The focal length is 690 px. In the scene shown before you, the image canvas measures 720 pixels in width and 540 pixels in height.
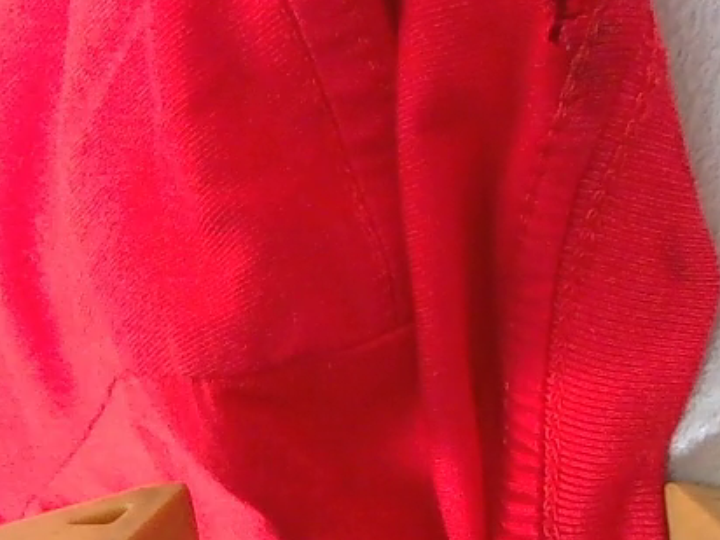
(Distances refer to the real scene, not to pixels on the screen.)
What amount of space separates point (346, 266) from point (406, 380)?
0.018m

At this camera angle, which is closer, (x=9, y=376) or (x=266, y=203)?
(x=266, y=203)

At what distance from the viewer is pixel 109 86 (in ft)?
0.314

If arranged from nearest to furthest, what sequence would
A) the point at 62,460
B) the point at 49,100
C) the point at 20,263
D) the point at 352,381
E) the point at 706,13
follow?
the point at 706,13, the point at 352,381, the point at 49,100, the point at 20,263, the point at 62,460

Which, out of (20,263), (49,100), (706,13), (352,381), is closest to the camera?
(706,13)

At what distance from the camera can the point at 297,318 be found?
0.091m

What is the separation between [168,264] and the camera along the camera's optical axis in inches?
3.66

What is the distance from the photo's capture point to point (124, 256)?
96 mm

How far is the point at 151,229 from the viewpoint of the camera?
0.094 meters

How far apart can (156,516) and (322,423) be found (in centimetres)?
2.4

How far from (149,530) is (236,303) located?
2.9 cm

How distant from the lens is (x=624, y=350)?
80 mm

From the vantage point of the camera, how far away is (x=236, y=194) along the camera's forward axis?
8.8cm

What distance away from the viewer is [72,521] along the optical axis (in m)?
0.082

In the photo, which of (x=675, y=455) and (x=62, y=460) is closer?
(x=675, y=455)

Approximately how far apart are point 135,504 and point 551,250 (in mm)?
59

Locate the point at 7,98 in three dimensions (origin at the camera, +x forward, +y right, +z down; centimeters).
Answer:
(13.7, -6.7, -3.3)

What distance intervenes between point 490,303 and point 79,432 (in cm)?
12.2

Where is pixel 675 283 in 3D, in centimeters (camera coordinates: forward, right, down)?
(7.7, 3.7, 0.2)

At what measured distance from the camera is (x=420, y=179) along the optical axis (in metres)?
0.083

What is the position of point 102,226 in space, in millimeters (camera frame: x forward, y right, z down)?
(97, -35, -6)

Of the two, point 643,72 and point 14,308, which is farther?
point 14,308

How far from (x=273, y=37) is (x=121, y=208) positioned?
0.031 meters
